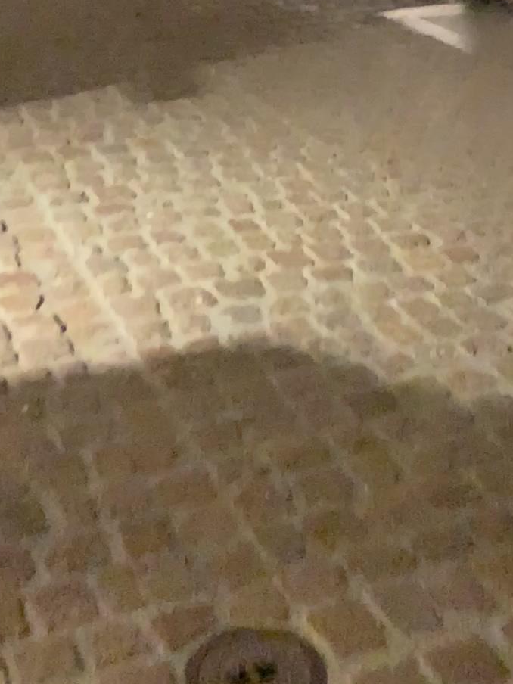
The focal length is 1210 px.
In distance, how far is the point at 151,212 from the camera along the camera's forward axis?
10.6 feet

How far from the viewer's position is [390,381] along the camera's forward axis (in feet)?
8.30

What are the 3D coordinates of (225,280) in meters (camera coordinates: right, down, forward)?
(-0.07, -0.15, 2.91)

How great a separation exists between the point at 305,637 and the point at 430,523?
35 cm

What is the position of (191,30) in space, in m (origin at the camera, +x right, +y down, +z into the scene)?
(-0.27, -1.26, 4.81)

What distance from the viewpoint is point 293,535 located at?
208 cm

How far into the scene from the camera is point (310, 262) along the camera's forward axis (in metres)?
3.00

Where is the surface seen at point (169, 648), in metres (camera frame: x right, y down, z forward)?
(-0.13, 0.45, 1.85)

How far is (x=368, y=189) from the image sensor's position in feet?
11.3

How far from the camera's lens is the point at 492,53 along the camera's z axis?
4.73m

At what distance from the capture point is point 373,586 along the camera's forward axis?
6.48ft

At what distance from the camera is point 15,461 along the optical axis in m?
2.25

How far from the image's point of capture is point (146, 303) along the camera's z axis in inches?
110
